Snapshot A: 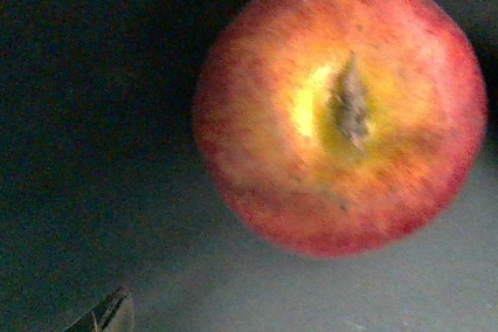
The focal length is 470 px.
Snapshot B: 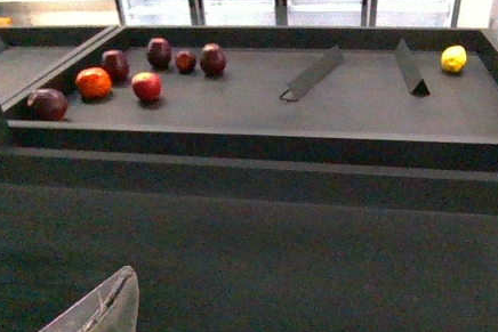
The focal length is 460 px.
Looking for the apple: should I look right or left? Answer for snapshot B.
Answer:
left
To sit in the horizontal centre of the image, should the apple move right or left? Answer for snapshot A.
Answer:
left
